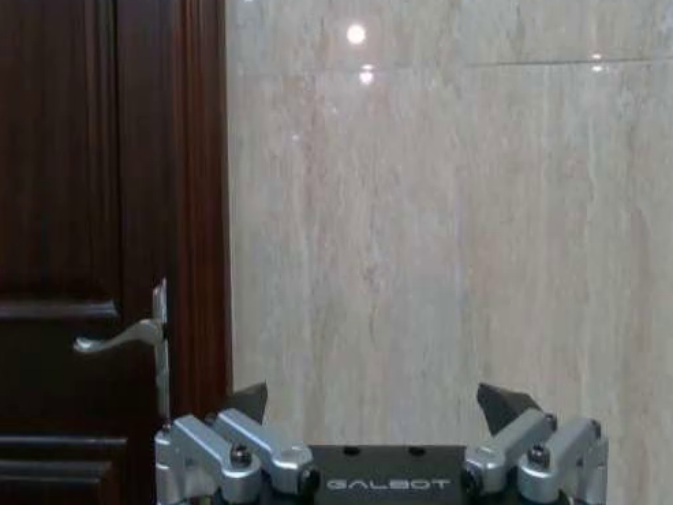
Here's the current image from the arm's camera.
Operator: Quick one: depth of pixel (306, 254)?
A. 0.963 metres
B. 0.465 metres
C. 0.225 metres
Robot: B
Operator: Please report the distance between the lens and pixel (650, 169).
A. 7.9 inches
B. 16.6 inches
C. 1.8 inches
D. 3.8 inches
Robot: B
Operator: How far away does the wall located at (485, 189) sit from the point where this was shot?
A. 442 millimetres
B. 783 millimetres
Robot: A
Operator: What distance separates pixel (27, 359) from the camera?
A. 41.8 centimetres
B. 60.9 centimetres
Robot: B
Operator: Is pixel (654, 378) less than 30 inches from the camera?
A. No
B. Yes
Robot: B
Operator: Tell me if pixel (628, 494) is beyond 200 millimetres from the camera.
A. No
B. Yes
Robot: B
